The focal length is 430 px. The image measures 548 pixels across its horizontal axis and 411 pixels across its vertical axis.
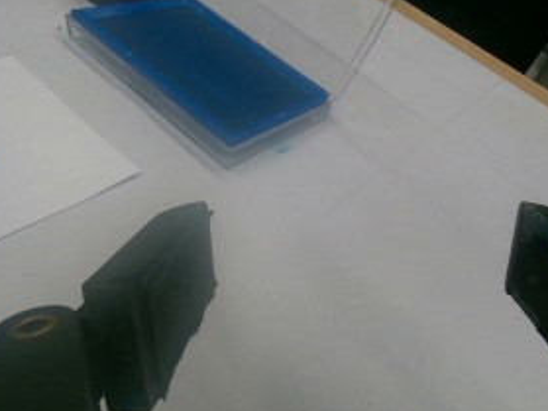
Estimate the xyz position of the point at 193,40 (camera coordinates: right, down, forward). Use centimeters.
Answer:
(-4.8, -10.1, 27.2)

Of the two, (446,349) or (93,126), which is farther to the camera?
(93,126)

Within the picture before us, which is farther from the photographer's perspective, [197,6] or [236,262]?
[197,6]

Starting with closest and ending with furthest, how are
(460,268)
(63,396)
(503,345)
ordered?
1. (63,396)
2. (503,345)
3. (460,268)

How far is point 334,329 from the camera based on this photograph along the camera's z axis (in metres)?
0.17

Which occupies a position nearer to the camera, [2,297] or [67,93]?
[2,297]

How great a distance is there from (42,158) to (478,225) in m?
0.22

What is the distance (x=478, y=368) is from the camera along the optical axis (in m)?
0.17

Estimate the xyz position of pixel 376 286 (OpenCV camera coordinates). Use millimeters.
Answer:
(47, 37, 192)

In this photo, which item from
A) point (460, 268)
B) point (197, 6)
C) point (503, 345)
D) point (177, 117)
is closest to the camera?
point (503, 345)

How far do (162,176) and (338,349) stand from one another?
114 millimetres

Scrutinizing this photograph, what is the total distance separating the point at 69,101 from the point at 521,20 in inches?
64.47

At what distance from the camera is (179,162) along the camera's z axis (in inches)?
8.64

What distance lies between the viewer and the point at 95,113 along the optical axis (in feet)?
0.76

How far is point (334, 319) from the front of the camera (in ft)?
0.58

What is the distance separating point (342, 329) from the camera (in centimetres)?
17.3

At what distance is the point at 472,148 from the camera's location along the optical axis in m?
0.29

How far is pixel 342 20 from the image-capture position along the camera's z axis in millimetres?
271

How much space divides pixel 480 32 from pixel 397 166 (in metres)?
1.60

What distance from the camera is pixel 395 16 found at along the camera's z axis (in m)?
0.42

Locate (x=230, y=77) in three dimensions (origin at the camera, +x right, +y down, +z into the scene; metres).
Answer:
(-0.024, -0.074, 0.254)

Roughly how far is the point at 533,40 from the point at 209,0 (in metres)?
1.48

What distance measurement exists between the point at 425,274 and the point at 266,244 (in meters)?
0.08
